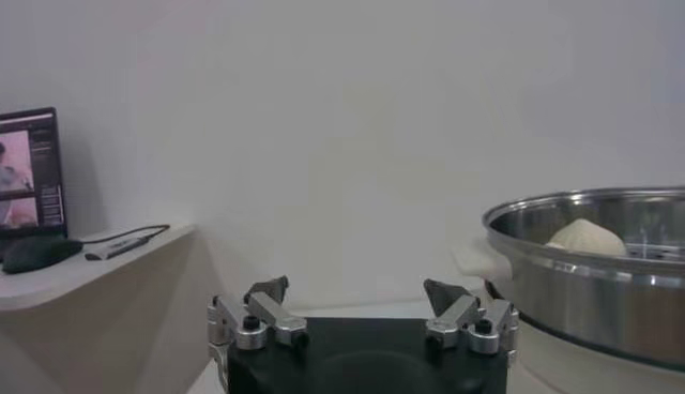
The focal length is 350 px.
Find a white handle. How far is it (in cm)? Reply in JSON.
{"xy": [478, 260], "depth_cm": 33.0}
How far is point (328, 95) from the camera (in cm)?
66.1
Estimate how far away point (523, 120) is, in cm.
63.0
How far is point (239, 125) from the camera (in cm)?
68.6
